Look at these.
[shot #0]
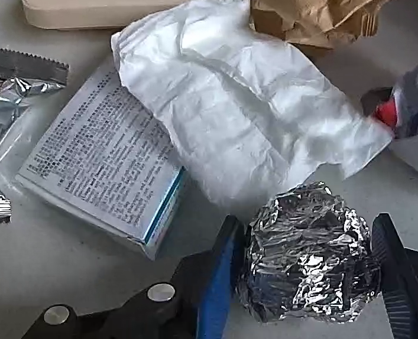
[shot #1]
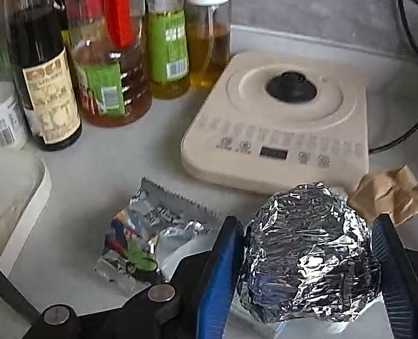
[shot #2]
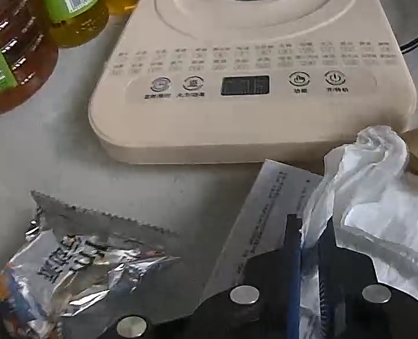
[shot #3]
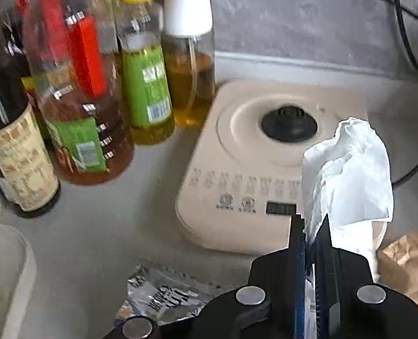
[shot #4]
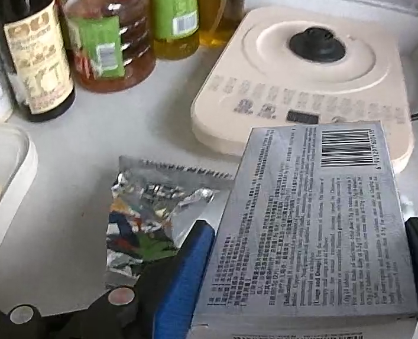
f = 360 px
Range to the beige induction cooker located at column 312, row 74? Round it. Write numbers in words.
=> thirty centimetres
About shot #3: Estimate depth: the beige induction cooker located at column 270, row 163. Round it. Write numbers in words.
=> thirty-two centimetres
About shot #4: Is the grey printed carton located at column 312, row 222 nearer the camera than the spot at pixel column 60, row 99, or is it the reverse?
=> the grey printed carton located at column 312, row 222
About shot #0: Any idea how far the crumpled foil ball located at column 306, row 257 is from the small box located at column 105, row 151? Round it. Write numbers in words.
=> eight centimetres
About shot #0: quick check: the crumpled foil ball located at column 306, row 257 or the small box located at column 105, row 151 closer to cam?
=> the crumpled foil ball
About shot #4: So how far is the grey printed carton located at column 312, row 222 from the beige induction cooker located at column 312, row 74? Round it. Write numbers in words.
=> twenty-two centimetres
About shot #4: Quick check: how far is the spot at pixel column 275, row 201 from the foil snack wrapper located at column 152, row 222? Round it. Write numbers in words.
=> nine centimetres
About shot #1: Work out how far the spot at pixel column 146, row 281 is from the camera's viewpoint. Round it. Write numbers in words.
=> twenty-four centimetres
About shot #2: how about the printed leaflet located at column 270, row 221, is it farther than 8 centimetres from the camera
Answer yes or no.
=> yes
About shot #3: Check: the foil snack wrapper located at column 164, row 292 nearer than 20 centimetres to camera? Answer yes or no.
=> no
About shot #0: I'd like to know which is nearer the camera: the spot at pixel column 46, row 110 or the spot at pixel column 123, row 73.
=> the spot at pixel column 123, row 73
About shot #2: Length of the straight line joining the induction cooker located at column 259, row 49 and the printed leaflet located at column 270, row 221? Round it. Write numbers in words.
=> ten centimetres
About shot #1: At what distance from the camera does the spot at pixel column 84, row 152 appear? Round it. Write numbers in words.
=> thirty-seven centimetres
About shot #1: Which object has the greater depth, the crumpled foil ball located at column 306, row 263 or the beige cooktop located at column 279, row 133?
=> the beige cooktop
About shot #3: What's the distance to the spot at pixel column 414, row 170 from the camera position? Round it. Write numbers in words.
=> thirty-one centimetres
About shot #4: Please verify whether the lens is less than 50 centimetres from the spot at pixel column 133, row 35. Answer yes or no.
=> yes
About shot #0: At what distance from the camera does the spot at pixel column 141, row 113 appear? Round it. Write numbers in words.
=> fourteen centimetres
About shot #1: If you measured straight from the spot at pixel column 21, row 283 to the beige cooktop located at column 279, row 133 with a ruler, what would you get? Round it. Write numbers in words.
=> twenty-seven centimetres
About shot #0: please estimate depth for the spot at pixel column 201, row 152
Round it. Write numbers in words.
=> thirteen centimetres
